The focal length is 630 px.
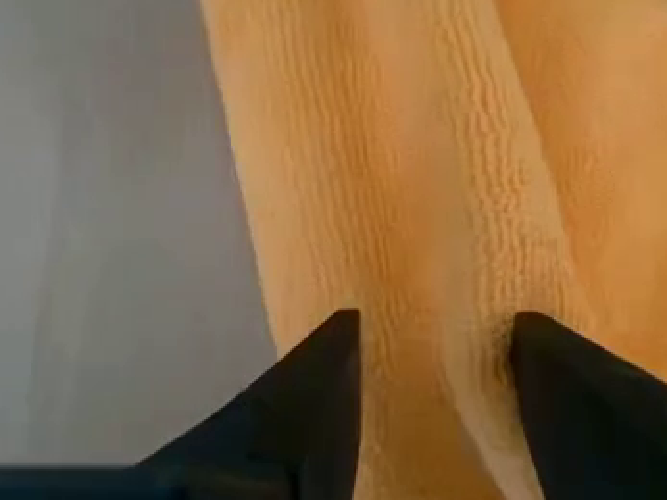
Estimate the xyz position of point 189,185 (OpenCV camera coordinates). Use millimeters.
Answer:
(-32, -14, 140)

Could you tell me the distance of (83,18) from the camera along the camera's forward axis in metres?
0.147

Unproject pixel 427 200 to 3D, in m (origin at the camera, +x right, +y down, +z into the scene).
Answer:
(0.018, -0.009, 0.115)

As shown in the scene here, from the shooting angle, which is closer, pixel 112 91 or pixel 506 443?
pixel 506 443

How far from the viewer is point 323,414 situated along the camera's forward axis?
0.253 feet

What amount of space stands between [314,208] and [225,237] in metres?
0.026

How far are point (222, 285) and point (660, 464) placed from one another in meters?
0.096

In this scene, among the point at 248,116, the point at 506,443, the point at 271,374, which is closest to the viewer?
the point at 271,374

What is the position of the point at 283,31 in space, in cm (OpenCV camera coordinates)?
(-1.0, -4.4, 12.7)

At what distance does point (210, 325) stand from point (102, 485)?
98 millimetres

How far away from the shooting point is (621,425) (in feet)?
0.214

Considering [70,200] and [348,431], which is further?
[70,200]

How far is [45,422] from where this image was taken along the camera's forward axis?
12.9cm

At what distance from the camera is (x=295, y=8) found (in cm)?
12.7

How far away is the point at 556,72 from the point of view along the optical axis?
135 millimetres

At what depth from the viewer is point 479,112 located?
0.373ft

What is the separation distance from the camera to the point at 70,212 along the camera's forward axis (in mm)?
138

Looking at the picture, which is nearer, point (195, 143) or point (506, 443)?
point (506, 443)

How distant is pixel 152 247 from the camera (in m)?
0.137

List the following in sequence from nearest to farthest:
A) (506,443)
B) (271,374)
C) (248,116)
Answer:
(271,374)
(506,443)
(248,116)

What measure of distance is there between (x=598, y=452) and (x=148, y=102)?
0.384 feet

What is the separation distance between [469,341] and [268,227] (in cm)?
4.5
